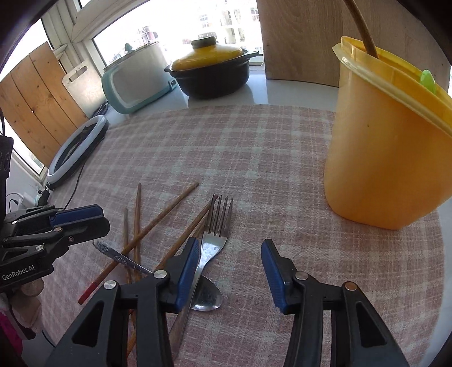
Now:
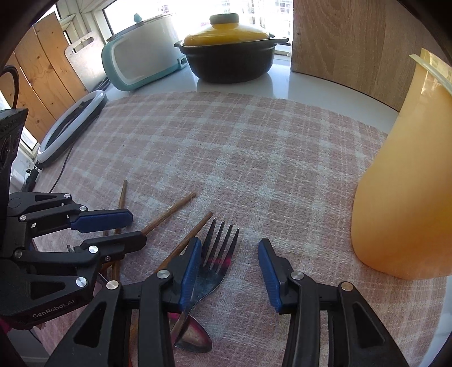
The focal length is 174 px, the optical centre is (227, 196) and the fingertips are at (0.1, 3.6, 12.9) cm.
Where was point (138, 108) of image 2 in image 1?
[141, 127]
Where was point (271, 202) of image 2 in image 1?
[256, 181]
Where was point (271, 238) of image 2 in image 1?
[259, 205]
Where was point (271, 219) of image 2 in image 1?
[257, 192]
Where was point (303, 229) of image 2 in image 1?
[284, 196]
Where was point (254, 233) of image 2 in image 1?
[245, 203]
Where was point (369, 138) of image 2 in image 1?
[335, 122]
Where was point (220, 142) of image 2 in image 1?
[212, 144]
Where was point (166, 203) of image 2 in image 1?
[176, 194]
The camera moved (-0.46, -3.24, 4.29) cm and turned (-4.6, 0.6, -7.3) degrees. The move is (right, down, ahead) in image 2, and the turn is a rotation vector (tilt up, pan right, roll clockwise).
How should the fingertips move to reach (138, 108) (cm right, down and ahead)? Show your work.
Match in image 1: (141, 127)
Lens distortion: too large to triangulate
Depth ≈ 24.3 cm
Right of the camera ≈ -15.2 cm
Down from the camera ≈ -15.0 cm
From the fingertips = (right, down, depth) - fingertips = (-15.2, -15.0, 24.3) - (0.1, 3.6, 12.9) = (-15.3, -18.6, 11.4) cm
Would closing now pinch that exact spot? no
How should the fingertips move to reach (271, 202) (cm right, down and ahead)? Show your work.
Match in image 1: (256, 181)
Lens distortion: small
With the camera's turn undone = (256, 181) rotated by (4.6, -0.6, 7.3) degrees = (257, 171)
Parallax in y = 171 - 202 = -31 px
Pixels from centre = 171 - 196 = -25 px
Depth = (focal length × move down - pixels from centre × move ahead) / parallax = (174 × (-3.24) - (-25) × 4.29) / (-31) = (-563.76 - (-107.25)) / (-31) = -456.51 / (-31) = 14.7 cm
Right of the camera = (x - centre x) × depth / focal length = (271 - 227) × 14.7 / 174 = 3.7 cm
Down from the camera = (y - centre y) × depth / focal length = (202 - 196) × 14.7 / 174 = 0.5 cm
From the fingertips = (right, down, depth) - fingertips = (3.7, 0.5, 14.7) - (0.1, 3.6, 12.9) = (3.6, -3.1, 1.8) cm
Would closing now pinch that exact spot? no
